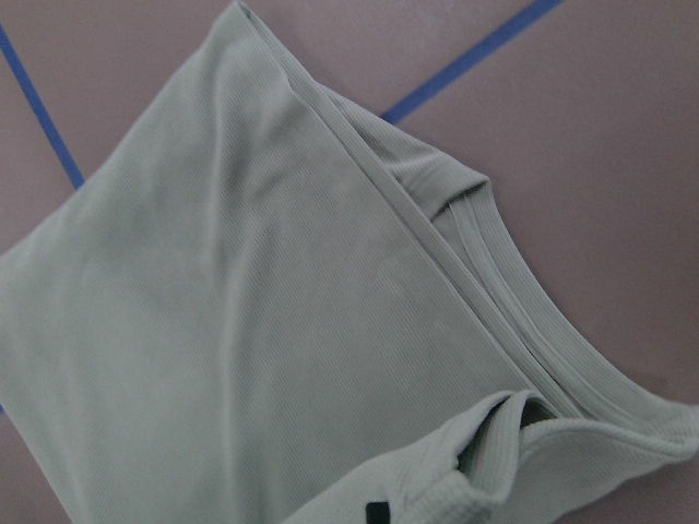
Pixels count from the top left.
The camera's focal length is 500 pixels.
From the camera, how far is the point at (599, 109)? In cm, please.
Its depth is about 27 cm.
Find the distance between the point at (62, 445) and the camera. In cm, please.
Estimated at 36 cm.
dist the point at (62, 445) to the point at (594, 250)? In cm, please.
roughly 37 cm
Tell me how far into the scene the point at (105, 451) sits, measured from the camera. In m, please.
About 0.35 m.
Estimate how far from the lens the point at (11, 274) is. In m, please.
It's 0.37 m away.
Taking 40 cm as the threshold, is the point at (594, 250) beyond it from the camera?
no
